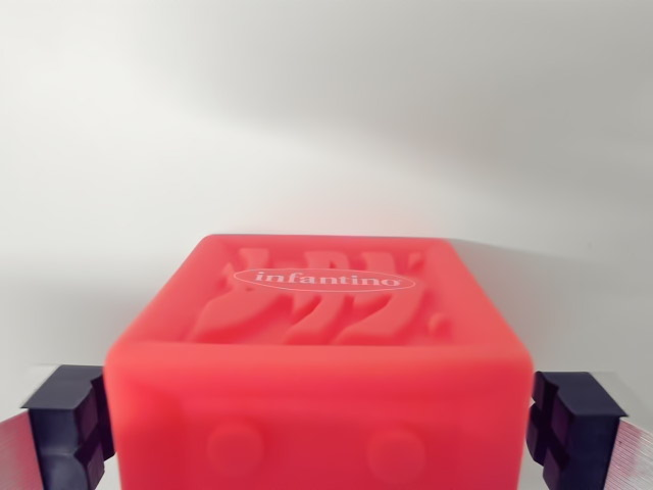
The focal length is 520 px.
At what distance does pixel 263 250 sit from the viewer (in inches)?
4.05

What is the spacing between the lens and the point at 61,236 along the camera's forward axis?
0.114 metres

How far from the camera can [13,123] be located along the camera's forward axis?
108mm

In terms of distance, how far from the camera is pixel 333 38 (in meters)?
0.103

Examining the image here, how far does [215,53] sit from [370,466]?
8.1cm

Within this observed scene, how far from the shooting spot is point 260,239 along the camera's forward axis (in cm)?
11.0

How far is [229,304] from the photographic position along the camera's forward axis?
8.1 cm

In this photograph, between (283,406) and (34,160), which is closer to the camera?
(283,406)

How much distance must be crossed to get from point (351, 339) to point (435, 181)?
1.93 inches

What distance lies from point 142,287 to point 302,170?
0.149ft

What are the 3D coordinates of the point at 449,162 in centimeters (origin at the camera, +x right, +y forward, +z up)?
(2.4, 11.0, 1.8)

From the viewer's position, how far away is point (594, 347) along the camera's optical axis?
0.122 m

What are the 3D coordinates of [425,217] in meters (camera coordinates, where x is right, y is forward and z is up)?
(0.020, 0.113, 0.006)

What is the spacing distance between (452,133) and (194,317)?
0.212ft

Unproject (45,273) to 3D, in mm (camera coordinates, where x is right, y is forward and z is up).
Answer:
(-65, 117, -6)

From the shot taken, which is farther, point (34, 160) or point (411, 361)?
point (34, 160)

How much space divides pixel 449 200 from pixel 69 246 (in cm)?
8.4

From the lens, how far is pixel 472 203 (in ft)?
0.368

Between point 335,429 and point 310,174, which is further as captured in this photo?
point 310,174

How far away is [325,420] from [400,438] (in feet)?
0.035

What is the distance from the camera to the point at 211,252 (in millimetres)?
101
